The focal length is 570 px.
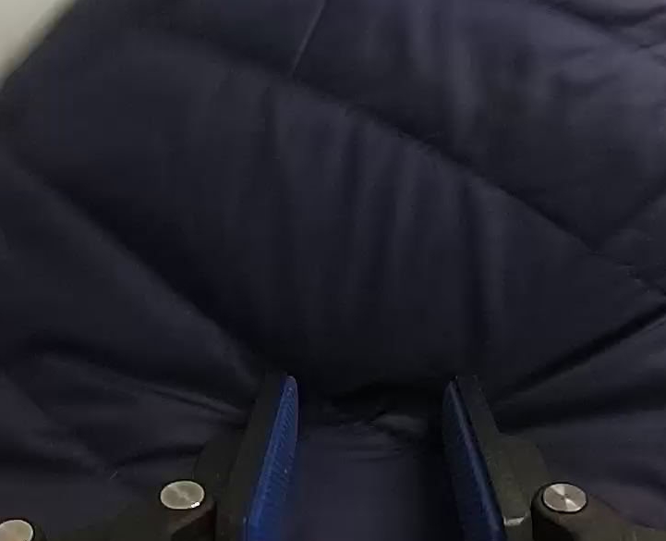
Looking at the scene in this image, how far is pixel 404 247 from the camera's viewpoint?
0.424ft

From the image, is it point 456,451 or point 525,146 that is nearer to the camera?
point 456,451

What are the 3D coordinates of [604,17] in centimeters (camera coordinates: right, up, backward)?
(8.1, 7.5, -14.2)

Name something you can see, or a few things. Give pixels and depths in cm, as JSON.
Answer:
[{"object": "jacket", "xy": [399, 116], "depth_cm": 14.1}]

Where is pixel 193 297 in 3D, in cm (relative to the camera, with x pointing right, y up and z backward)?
(-3.5, -0.7, -14.1)

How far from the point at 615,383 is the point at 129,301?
119mm

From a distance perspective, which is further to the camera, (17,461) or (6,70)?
(6,70)

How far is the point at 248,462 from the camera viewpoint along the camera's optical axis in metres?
0.09

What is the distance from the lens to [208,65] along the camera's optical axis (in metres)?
0.16

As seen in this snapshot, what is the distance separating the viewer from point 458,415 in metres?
0.10

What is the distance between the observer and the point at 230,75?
0.506ft

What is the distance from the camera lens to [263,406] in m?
0.11

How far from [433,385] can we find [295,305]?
0.04 metres

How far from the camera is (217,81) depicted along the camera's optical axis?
0.504ft

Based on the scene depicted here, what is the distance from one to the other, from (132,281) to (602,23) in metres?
0.15

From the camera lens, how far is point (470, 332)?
12.1 centimetres

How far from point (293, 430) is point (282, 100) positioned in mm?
87
